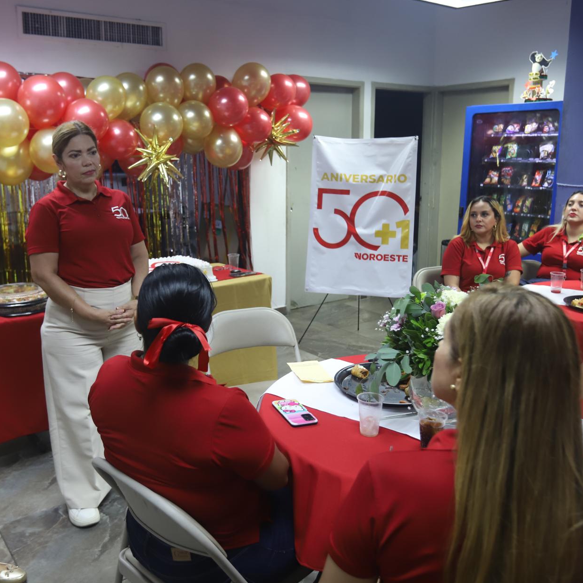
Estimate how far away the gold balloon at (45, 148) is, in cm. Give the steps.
Edge pixels: (47, 128), (50, 173)
True size ≈ 25.9 cm
Apparent size = √((50 - 47)² + (173 - 128)²) = 45 px
Focal length ≈ 580 px
Depth = focal length · true size / apparent size = 580 · 25.9 / 45 = 333.8 cm
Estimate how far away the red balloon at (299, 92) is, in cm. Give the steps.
Edge pixels: (295, 74), (301, 106)
True size ≈ 27.0 cm
Apparent size = √((301 - 295)² + (106 - 74)²) = 33 px
Depth = focal length · true size / apparent size = 580 · 27.0 / 33 = 474.5 cm
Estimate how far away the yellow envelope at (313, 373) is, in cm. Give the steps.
Edge pixels: (287, 363), (333, 380)
True size ≈ 17.0 cm
Apparent size = √((333 - 287)² + (380 - 363)²) = 49 px
Depth = focal length · true size / apparent size = 580 · 17.0 / 49 = 201.2 cm
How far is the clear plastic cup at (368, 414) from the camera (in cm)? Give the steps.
Edge pixels: (371, 392), (367, 436)
True size ≈ 12.2 cm
Apparent size = √((371 - 367)² + (436 - 392)²) = 44 px
Depth = focal length · true size / apparent size = 580 · 12.2 / 44 = 160.8 cm
